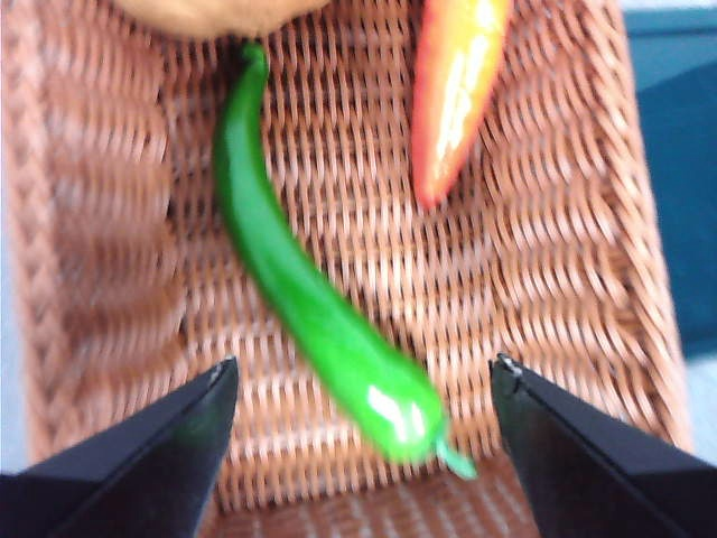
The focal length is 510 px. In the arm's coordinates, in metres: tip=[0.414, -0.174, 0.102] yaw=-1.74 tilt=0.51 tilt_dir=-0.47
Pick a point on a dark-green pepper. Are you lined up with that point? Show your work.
Dark-green pepper: pixel (379, 387)
Spot straight below the gripper: (346, 363)
Offset right in the image ≈ 0.012 m
Offset up in the image ≈ -0.008 m
Image right, in the arm's axes = (cos(yaw), sin(yaw)) = (cos(-1.74), sin(-1.74)) = (-0.168, -0.986)
Image up, in the arm's axes = (-sin(yaw), cos(yaw)) = (0.986, -0.168)
Move = offset right × image right + offset up × image up = 0.012 × (-0.168, -0.986) + (-0.008) × (0.986, -0.168) = (-0.010, -0.010) m
Goal = tip + move = (0.414, -0.174) + (-0.010, -0.010) = (0.404, -0.184) m
Length of the move = √((-0.010)² + (-0.010)²) = 0.014 m
Lined up (within 0.02 m)? 0.014 < 0.02, so yes
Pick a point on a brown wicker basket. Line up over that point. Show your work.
Brown wicker basket: pixel (539, 266)
Spot straight below the gripper: (346, 363)
Offset right in the image ≈ 0.082 m
Offset up in the image ≈ 0.037 m
Image right, in the arm's axes = (cos(yaw), sin(yaw)) = (cos(-1.74), sin(-1.74)) = (-0.168, -0.986)
Image up, in the arm's axes = (-sin(yaw), cos(yaw)) = (0.986, -0.168)
Move = offset right × image right + offset up × image up = 0.082 × (-0.168, -0.986) + 0.037 × (0.986, -0.168) = (0.023, -0.087) m
Goal = tip + move = (0.414, -0.174) + (0.023, -0.087) = (0.437, -0.261) m
Length of the move = √(0.023² + (-0.087)²) = 0.090 m
Lined up to begin with (within 0.02 m)? 0.090 ≥ 0.02, so no
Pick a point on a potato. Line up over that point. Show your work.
Potato: pixel (185, 17)
Spot straight below the gripper: (346, 363)
Offset right in the image ≈ -0.058 m
Offset up in the image ≈ 0.125 m
Image right, in the arm's axes = (cos(yaw), sin(yaw)) = (cos(-1.74), sin(-1.74)) = (-0.168, -0.986)
Image up, in the arm's axes = (-sin(yaw), cos(yaw)) = (0.986, -0.168)
Move = offset right × image right + offset up × image up = -0.058 × (-0.168, -0.986) + 0.125 × (0.986, -0.168) = (0.133, 0.036) m
Goal = tip + move = (0.414, -0.174) + (0.133, 0.036) = (0.547, -0.138) m
Length of the move = √(0.133² + 0.036²) = 0.138 m
Lined up to begin with (within 0.02 m)? 0.138 ≥ 0.02, so no
